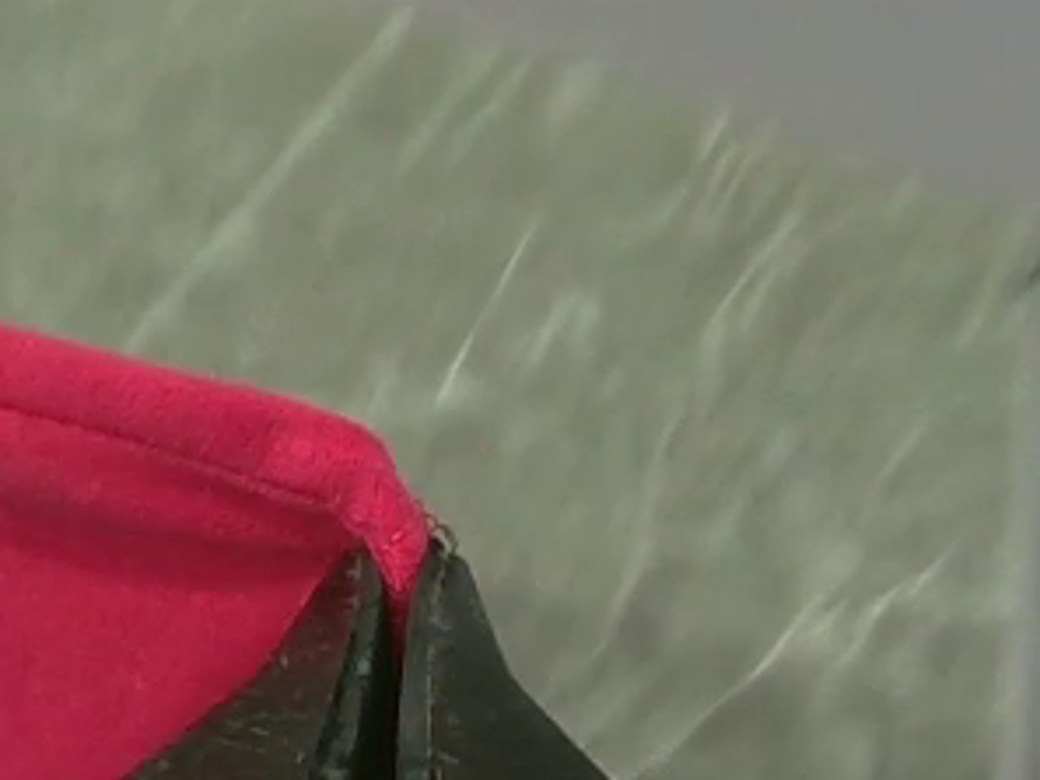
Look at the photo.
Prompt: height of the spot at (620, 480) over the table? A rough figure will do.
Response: ~0 cm.

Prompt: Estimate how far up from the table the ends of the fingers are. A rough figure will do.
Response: ~37 cm.

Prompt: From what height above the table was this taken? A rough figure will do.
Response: ~51 cm.

